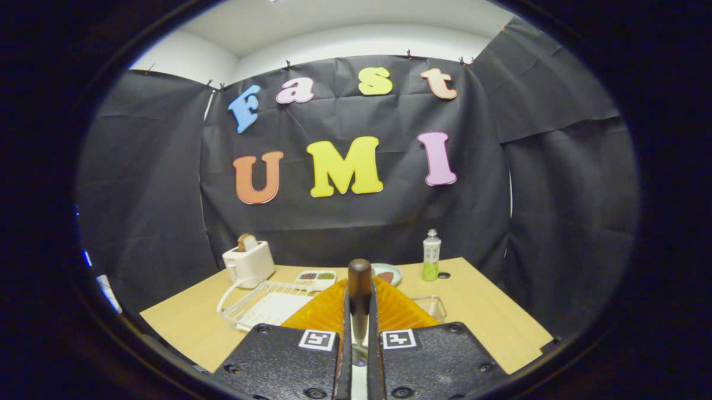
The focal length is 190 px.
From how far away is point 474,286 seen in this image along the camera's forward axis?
1.505 ft

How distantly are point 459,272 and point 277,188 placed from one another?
2.970 feet

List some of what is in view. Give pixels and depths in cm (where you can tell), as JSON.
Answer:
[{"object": "pale dish", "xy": [390, 273], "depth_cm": 64.3}, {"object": "spoon", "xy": [359, 293], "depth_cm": 8.9}, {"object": "white wire dish rack", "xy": [261, 303]}, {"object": "clear bottle", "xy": [430, 255]}, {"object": "white toaster", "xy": [249, 261], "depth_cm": 55.9}, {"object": "small wire basket", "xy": [430, 307]}]

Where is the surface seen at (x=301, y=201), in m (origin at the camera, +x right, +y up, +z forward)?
(-0.256, -0.009, 0.878)

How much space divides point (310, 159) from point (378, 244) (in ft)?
1.843

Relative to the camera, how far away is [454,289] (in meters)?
0.482

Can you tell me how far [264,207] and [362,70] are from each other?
101.2 cm

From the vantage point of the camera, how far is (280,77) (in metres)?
0.841

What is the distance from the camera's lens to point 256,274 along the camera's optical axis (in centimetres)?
58.0

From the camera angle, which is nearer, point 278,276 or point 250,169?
point 278,276

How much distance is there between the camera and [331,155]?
862 mm

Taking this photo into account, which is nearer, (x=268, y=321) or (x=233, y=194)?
(x=268, y=321)

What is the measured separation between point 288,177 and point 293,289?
1.896 feet

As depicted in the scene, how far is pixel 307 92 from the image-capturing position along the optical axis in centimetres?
83.8

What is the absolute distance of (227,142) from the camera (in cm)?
87.2

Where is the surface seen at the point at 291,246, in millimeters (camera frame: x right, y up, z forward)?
(-325, -263, 891)

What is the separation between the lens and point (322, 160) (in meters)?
0.865

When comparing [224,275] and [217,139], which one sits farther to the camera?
[217,139]
